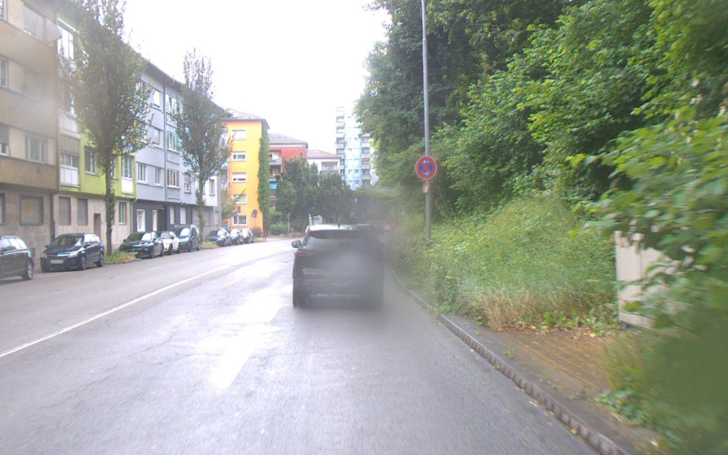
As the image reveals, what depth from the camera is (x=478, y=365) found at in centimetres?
986

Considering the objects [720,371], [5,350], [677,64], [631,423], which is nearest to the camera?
[720,371]

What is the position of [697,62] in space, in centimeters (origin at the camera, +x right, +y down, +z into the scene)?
(495, -233, 1270)

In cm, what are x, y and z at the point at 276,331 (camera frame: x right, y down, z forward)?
(-134, 151, 1276)

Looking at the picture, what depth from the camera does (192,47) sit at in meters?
65.6

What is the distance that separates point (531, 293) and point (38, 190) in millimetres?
35103

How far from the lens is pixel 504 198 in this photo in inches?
1044

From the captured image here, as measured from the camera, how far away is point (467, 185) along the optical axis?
2911 cm

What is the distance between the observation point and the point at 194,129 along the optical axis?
65.4 meters

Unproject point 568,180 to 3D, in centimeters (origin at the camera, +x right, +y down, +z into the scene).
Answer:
(447, -97, 1864)

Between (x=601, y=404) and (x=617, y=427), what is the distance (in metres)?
0.79

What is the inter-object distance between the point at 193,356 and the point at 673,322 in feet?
22.0

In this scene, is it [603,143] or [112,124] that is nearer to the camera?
[603,143]

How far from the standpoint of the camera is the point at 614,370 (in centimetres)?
685

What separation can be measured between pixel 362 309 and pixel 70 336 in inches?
220

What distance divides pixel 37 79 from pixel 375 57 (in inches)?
673

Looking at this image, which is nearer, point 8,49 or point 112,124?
point 8,49

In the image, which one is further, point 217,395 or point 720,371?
point 217,395

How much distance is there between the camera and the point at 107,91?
136 ft

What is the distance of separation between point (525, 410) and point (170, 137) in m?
65.1

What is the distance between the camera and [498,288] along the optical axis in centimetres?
1306

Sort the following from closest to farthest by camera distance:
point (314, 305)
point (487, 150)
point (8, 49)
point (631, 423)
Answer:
point (631, 423)
point (314, 305)
point (487, 150)
point (8, 49)

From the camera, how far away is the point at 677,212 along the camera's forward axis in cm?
480
